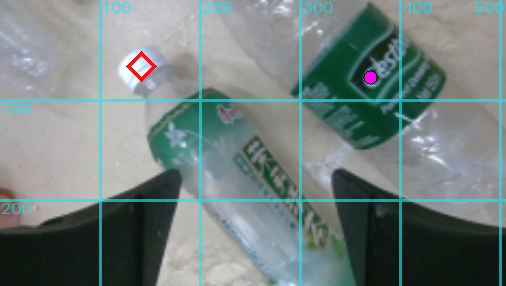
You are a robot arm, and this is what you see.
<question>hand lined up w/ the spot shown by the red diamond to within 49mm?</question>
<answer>no</answer>
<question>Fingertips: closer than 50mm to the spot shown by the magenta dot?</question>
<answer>no</answer>
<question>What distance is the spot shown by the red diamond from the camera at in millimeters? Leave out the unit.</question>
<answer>154</answer>
